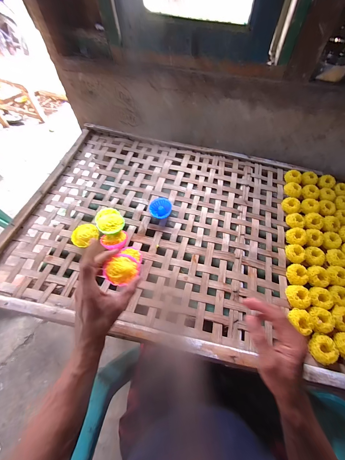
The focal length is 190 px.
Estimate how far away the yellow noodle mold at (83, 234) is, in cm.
49.0
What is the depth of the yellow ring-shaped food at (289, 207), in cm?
56.9
